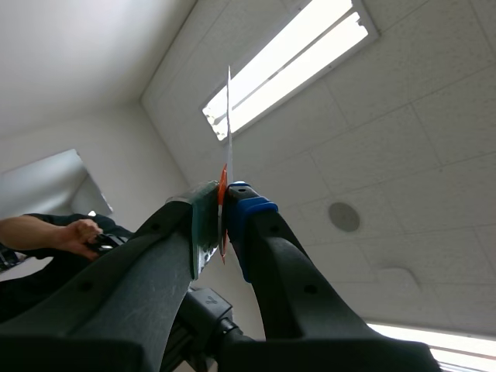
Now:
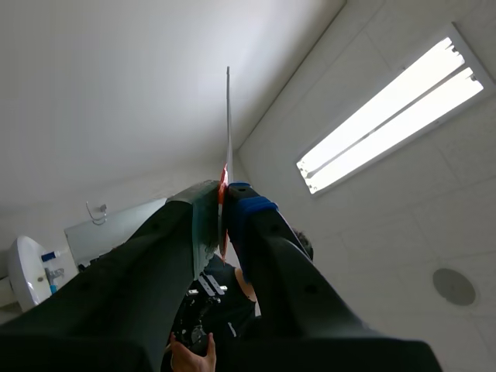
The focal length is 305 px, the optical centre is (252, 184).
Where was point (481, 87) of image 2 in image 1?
[366, 33]
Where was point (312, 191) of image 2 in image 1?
[220, 137]
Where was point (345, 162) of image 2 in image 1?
[249, 107]
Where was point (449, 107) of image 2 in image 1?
[340, 51]
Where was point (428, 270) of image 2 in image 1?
[324, 205]
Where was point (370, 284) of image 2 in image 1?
hidden
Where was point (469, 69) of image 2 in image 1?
[356, 13]
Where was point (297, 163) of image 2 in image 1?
[203, 110]
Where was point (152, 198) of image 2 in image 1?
[42, 156]
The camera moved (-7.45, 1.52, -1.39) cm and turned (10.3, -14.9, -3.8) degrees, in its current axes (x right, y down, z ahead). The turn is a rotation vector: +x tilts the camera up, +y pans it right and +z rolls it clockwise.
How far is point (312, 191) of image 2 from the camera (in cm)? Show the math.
Same point in image 1: (220, 137)
Lens distortion: small
Corrected for the turn = (220, 137) rotated by (-10.3, 14.9, 3.8) degrees = (301, 193)
Shift in x = 301 - 312 = -11 px
Pixels from centre = 301 - 252 = 49 px
Depth = (focal length * move right - pixels from centre * move ahead) / shift = (305 * (-7.45) - 49 * (-1.39)) / (-11) = (-2272.25 - (-68.11)) / (-11) = -2204.14 / (-11) = 200.4 cm
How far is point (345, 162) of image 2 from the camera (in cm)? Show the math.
Same point in image 1: (249, 107)
Lens distortion: small
Corrected for the turn = (249, 107) rotated by (-10.3, 14.9, 3.8) degrees = (332, 165)
Shift in x = 332 - 345 = -13 px
Pixels from centre = 332 - 252 = 80 px
Depth = (focal length * move right - pixels from centre * move ahead) / shift = (305 * (-7.45) - 80 * (-1.39)) / (-13) = (-2272.25 - (-111.2)) / (-13) = -2161.05 / (-13) = 166.2 cm
